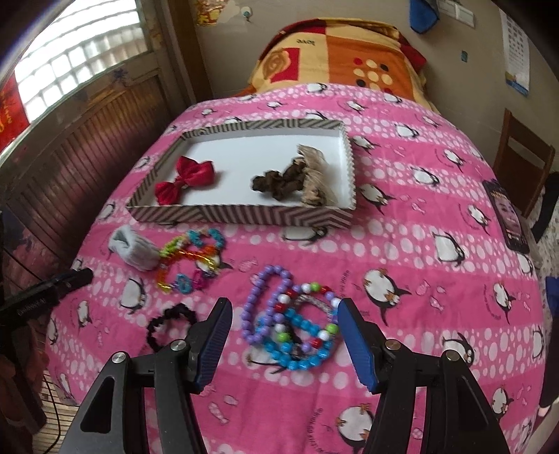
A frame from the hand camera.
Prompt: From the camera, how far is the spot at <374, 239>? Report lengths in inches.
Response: Roughly 9.2 in.

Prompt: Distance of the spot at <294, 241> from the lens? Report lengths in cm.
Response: Roughly 24.2 cm.

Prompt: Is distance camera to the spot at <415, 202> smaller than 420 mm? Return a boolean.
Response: True

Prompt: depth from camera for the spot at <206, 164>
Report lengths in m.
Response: Roughly 0.311 m.

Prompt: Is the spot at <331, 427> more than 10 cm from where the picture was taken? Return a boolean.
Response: True

